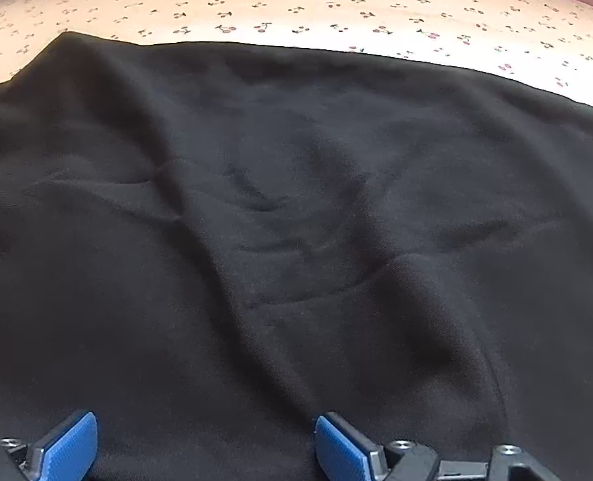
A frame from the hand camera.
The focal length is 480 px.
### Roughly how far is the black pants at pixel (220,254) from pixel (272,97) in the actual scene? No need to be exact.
~12 centimetres

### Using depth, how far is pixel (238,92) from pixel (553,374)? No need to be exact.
~22 centimetres

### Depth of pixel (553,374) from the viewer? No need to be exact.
~16 centimetres

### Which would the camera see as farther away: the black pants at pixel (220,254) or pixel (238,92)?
pixel (238,92)

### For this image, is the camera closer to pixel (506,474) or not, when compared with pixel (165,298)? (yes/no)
yes

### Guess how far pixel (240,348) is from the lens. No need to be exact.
~17 centimetres

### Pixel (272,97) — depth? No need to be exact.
~27 centimetres

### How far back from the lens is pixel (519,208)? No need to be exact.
~21 centimetres

